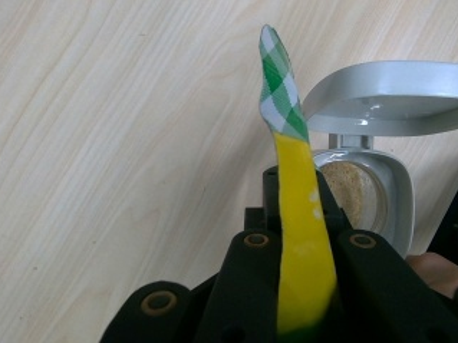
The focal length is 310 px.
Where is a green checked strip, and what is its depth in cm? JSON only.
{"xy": [280, 105], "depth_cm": 9.5}
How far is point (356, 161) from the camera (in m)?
0.193
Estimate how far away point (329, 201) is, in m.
0.091
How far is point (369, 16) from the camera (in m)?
0.282
